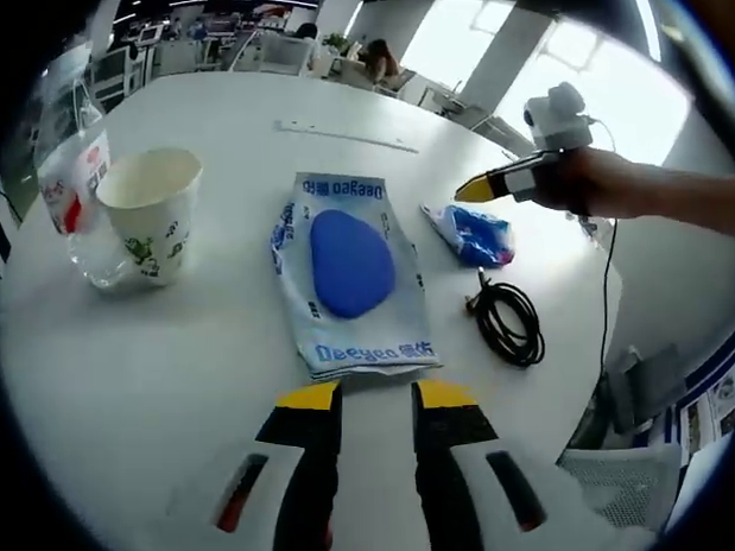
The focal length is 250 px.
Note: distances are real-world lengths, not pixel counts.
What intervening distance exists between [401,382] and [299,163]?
28.2 centimetres

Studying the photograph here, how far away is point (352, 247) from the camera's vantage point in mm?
219

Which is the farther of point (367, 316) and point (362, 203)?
point (362, 203)

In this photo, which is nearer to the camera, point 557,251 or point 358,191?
point 358,191

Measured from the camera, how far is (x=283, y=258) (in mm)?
188

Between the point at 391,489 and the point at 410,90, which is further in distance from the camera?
the point at 410,90

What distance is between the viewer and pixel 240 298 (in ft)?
0.538

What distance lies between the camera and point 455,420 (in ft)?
0.246

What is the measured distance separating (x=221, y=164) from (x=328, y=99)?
46.6 cm

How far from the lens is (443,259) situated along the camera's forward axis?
0.277m

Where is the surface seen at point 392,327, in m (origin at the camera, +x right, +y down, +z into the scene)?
(0.020, 0.041, 0.195)

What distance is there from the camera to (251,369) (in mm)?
138

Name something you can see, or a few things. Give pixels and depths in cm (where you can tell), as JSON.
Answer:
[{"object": "wipes pack", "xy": [352, 274], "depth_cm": 20.1}, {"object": "paper cup", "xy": [152, 214]}]

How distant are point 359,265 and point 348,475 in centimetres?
16.1

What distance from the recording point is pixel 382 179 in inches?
10.71

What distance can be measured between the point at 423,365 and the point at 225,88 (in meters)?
0.724

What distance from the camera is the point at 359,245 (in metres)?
0.224

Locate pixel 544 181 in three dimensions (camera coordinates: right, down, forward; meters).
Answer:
(0.181, -0.098, 0.197)
